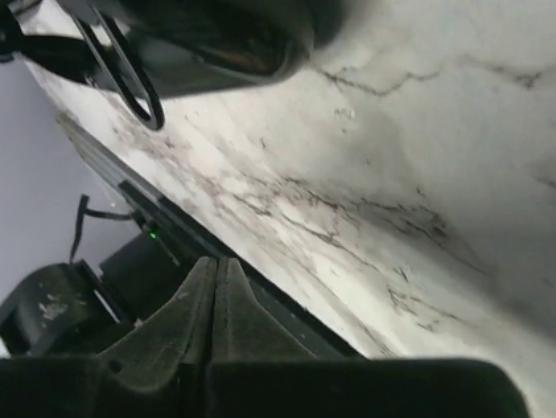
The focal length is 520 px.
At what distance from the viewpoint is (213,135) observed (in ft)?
0.643

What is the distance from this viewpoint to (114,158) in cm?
49.1

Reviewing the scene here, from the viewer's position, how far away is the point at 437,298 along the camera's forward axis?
138 mm

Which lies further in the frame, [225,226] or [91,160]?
[91,160]

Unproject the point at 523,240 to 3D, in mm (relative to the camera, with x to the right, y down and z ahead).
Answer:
(44, 6, 97)

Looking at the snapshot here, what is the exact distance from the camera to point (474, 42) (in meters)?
0.077

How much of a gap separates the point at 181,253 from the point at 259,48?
32.4 centimetres

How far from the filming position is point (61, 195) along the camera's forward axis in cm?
65.2

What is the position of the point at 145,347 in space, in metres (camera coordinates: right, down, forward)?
(-0.022, 0.022, 0.083)

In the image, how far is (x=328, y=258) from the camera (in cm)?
18.5

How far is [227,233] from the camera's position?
0.286 m

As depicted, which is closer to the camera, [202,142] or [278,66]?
[278,66]

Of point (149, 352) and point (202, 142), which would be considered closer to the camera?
point (149, 352)

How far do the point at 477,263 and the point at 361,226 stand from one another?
0.127 feet

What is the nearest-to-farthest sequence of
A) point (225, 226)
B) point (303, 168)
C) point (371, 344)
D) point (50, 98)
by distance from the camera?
point (303, 168) → point (371, 344) → point (225, 226) → point (50, 98)

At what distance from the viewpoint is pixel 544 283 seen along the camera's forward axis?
100 mm

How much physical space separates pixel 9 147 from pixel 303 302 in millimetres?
487

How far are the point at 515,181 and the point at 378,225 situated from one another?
52 mm

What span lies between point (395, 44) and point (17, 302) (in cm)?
37.1

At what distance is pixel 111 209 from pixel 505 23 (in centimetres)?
68.4

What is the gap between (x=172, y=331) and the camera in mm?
90

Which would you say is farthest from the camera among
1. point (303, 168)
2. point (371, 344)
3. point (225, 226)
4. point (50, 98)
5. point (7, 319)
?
point (50, 98)

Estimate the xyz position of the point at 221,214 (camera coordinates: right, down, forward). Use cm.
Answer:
(-3.0, 0.3, 27.0)
